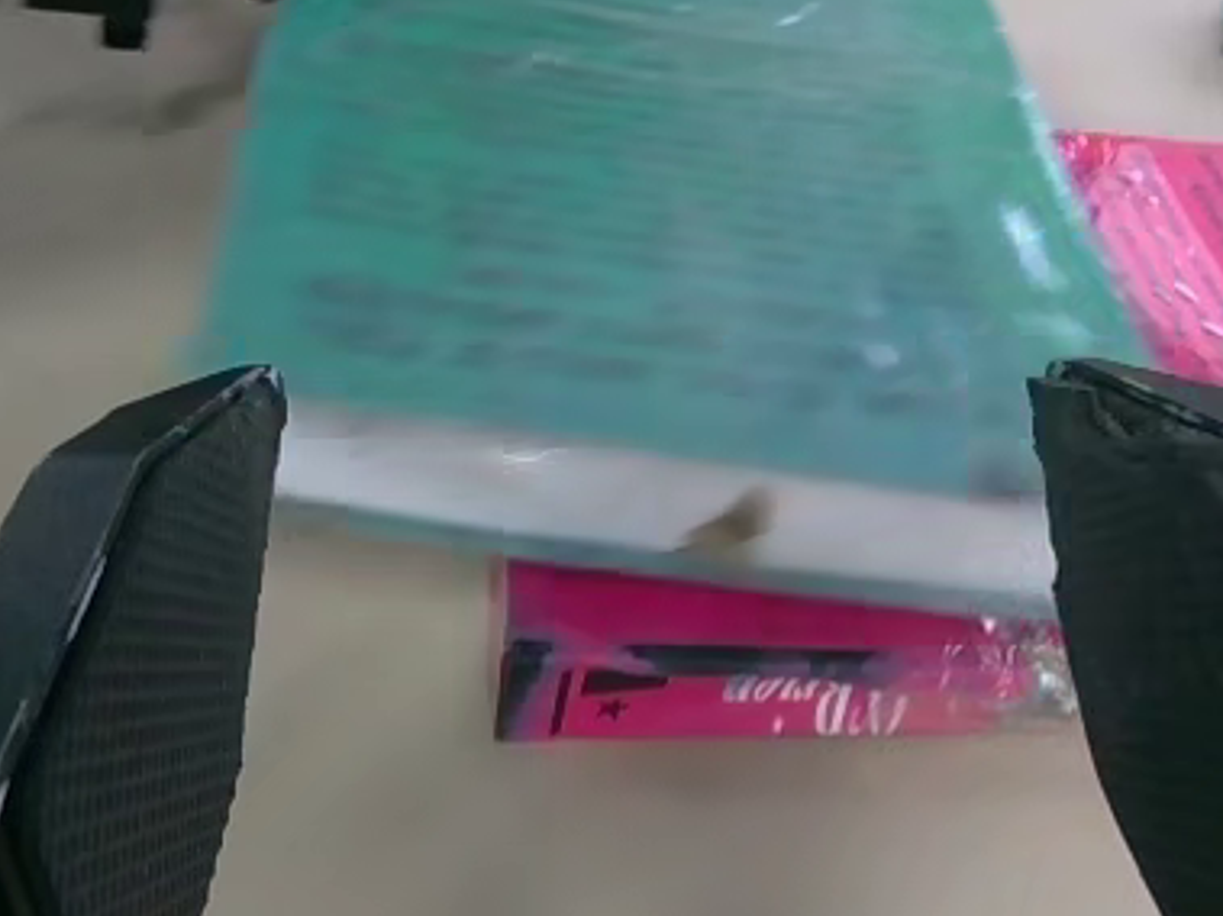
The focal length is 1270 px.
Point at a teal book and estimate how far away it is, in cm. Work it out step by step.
Position in the image: (659, 227)
Endpoints: (257, 87), (1111, 289)
Apparent size = √((1111 - 257)² + (289 - 87)²) = 878 px
True size ≈ 15.4 cm
Depth = focal length · true size / apparent size = 1270 · 15.4 / 878 = 22.3 cm
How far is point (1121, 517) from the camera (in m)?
0.08
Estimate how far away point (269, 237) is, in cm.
19.3
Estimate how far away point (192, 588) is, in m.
0.08
